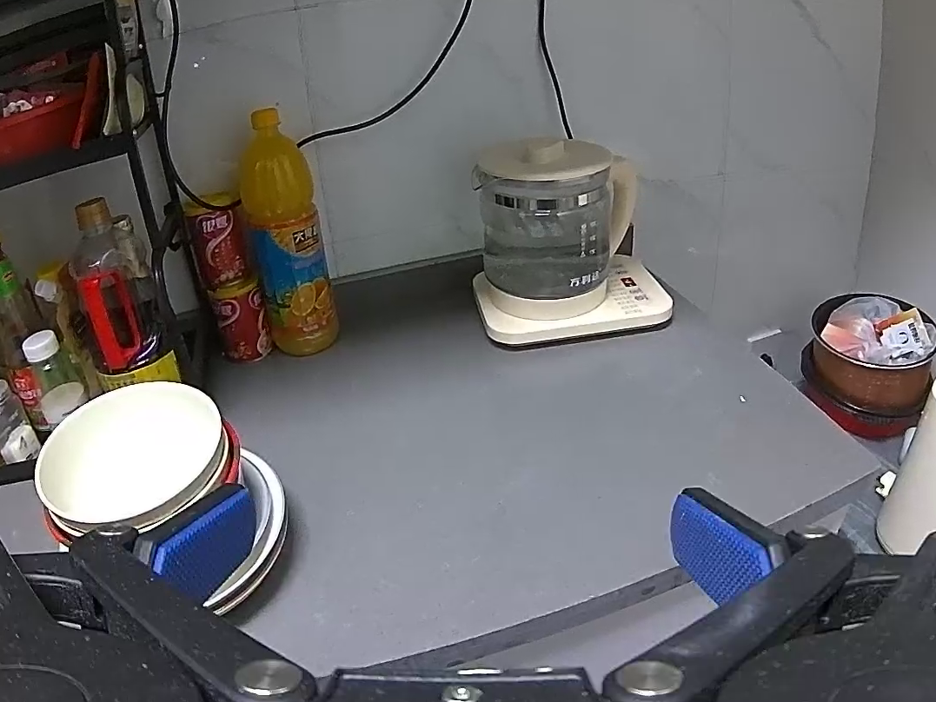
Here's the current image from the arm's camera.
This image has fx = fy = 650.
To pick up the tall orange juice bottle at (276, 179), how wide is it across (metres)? Close to 0.077 metres.
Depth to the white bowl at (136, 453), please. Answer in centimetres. Close to 46.1 centimetres.
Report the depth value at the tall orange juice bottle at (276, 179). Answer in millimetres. I'd estimate 642 millimetres.
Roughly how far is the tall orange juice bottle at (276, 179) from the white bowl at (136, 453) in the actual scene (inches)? That's roughly 12.6 inches.
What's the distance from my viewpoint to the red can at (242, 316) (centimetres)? It's roughly 71.5 centimetres from the lens.
